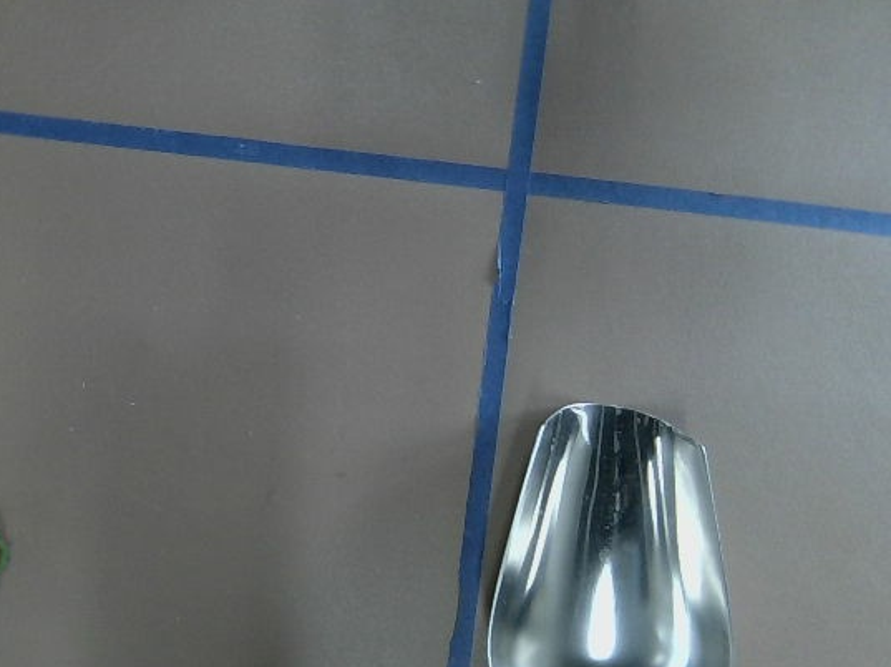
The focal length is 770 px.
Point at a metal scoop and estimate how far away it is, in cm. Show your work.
Position in the image: (611, 591)
Endpoints: (493, 596), (727, 596)
Size in the image = 727 - 493 = 234 px
Physical size: about 9.7 cm
Depth = focal length * physical size / size in the image = 770 * 9.7 / 234 = 31.9 cm
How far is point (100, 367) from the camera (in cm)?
33.8
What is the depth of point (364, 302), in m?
0.337
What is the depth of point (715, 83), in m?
0.334
